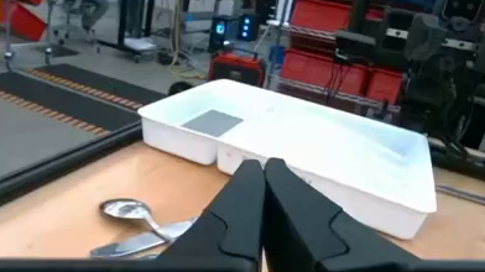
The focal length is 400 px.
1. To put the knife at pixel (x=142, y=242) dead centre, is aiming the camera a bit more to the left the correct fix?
yes
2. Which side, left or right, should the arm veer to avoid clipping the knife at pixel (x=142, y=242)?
right
